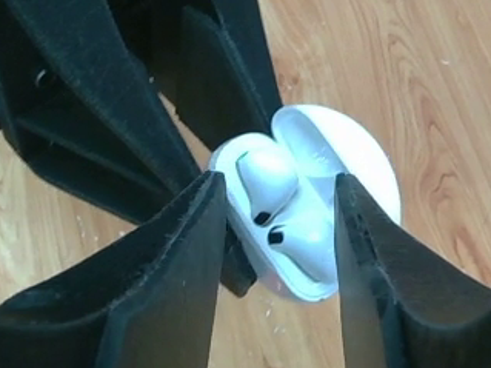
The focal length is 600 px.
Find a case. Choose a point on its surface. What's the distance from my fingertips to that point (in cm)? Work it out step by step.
Where the fingertips would meet: at (278, 189), depth ≈ 14.9 cm
Case: at (307, 265), depth ≈ 15.1 cm
Ahead = object depth - fingertip depth = 15.1 - 14.9 = 0.2 cm
Right of the fingertips ≈ 0.7 cm
Down from the fingertips ≈ 2.0 cm
Total distance = √(ahead² + right² + down²) = √(0.2² + 0.7² + 2.0²) = 2.1 cm
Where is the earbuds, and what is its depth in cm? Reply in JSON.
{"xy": [263, 179], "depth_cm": 15.2}
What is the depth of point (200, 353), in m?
0.117
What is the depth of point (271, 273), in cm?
15.5
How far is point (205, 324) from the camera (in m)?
0.123
